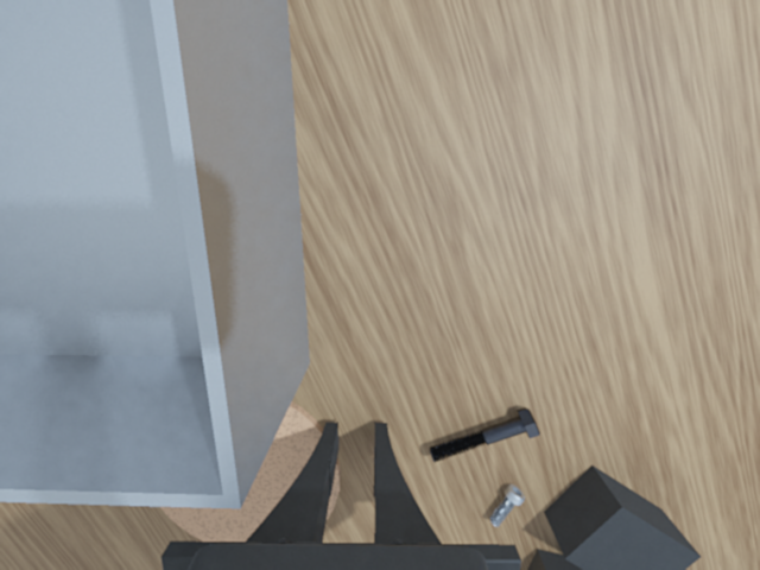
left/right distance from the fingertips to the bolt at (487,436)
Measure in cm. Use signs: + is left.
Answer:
-6.3
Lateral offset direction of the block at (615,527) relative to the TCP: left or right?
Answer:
right
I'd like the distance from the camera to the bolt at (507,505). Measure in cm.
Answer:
18.5
